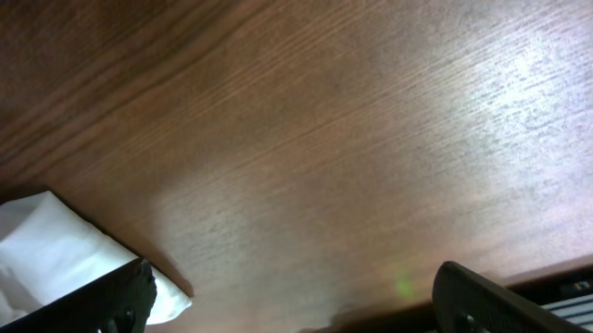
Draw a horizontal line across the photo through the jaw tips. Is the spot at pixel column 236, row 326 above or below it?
The spot at pixel column 236, row 326 appears below the jaw tips in the photo.
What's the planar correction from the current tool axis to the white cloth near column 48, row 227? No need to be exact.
You'd move 19cm to the left and 7cm down.
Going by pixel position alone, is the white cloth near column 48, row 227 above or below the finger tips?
The white cloth near column 48, row 227 appears above the finger tips in the shot.
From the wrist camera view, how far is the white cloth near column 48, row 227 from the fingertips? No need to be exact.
Distance is 24cm.
